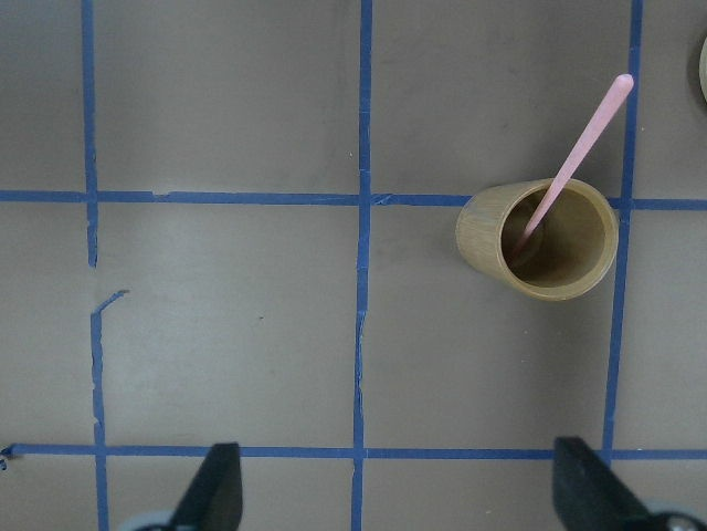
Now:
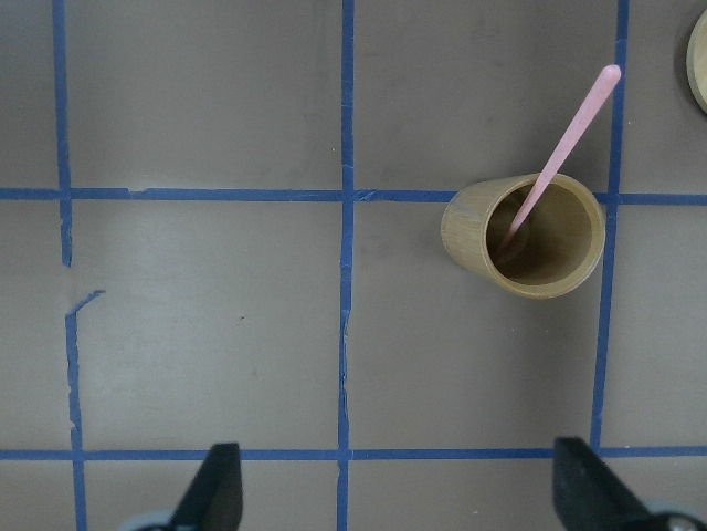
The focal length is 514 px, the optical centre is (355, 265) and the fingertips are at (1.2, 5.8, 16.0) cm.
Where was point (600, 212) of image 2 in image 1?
[613, 217]
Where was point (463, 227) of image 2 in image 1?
[478, 230]
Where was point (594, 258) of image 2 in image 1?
[607, 261]
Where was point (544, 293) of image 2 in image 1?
[557, 295]
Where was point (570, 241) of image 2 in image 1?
[583, 245]
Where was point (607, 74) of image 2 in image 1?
[620, 83]
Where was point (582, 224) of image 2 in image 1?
[595, 228]
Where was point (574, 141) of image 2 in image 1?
[588, 147]
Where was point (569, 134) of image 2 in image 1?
[583, 140]
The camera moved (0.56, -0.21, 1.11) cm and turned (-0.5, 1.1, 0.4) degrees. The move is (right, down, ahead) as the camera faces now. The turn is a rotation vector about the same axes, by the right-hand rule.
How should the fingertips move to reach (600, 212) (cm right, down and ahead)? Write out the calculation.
Match in image 1: (613, 217)
Lens distortion: small
Corrected for the turn = (613, 217) rotated by (0.5, -1.1, -0.4) degrees = (601, 211)
Disparity in x = 601 - 600 = 1 px, too small to triangulate
Estimated depth ≈ 33.2 cm
Right of the camera = (x - centre x) * depth / focal length = (600 - 355) * 33.2 / 514 = 15.8 cm
Down from the camera = (y - centre y) * depth / focal length = (212 - 265) * 33.2 / 514 = -3.4 cm
Offset = (right, down, depth) - fingertips = (15.8, -3.4, 33.2) - (1.2, 5.8, 16.0) = (14.6, -9.2, 17.2) cm
Is that point where the fingertips would close? no
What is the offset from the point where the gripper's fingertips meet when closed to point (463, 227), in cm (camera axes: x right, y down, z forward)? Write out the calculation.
Match in image 1: (478, 230)
Lens distortion: small
Corrected for the turn = (478, 230) rotated by (0.5, -1.1, -0.4) degrees = (467, 225)
Disparity in x = 467 - 463 = 4 px, too small to triangulate
Estimated depth ≈ 37.8 cm
Right of the camera = (x - centre x) * depth / focal length = (463 - 355) * 37.8 / 514 = 7.9 cm
Down from the camera = (y - centre y) * depth / focal length = (227 - 265) * 37.8 / 514 = -2.8 cm
Offset = (right, down, depth) - fingertips = (7.9, -2.8, 37.8) - (1.2, 5.8, 16.0) = (6.7, -8.6, 21.8) cm
Is that point where the fingertips would close? no
